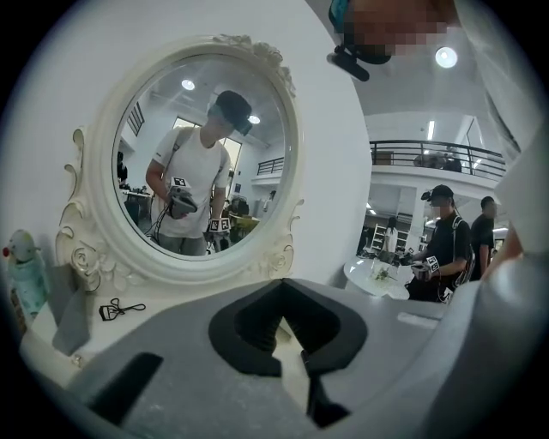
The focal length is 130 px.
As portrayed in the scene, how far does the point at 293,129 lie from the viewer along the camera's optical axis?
385 mm

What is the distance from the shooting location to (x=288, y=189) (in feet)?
1.338

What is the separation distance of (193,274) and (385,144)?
433.0cm

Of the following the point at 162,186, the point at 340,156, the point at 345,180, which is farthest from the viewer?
the point at 345,180

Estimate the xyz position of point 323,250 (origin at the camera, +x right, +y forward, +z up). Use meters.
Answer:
(0.280, 0.753, -0.203)

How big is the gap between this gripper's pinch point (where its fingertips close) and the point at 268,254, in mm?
304

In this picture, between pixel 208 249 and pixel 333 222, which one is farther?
pixel 333 222

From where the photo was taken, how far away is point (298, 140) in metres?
0.391

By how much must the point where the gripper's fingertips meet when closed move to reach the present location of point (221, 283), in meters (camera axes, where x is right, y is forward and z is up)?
(-0.158, 0.198, -0.123)

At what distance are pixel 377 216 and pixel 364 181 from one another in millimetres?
4234

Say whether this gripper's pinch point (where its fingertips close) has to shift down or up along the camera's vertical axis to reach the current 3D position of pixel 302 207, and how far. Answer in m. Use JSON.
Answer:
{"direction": "up", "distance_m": 0.092}

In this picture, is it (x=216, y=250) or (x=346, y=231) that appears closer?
(x=216, y=250)

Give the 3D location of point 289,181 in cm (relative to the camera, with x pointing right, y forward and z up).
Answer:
(3.8, 41.2, 11.9)

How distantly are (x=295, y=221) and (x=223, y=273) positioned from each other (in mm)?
287

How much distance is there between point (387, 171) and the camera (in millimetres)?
2347

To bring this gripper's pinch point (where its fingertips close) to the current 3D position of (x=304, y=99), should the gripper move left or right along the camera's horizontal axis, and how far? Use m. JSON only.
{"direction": "right", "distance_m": 0.092}

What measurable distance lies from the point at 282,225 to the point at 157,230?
13.21 inches

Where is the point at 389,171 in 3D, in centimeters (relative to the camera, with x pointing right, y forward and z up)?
(252.1, 231.6, 106.0)

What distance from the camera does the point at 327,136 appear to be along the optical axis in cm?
54.9

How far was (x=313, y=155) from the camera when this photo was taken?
49.4 centimetres

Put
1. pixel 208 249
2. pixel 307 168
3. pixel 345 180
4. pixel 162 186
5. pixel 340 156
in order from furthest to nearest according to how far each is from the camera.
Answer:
pixel 345 180 > pixel 340 156 > pixel 307 168 > pixel 208 249 > pixel 162 186

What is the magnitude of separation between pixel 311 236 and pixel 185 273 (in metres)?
0.528

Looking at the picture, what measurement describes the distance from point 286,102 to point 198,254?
53.0cm

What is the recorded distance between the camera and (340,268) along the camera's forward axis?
110.6 cm

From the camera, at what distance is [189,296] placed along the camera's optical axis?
25.0cm

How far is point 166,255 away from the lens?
0.227 m

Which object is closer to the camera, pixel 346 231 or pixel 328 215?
pixel 328 215
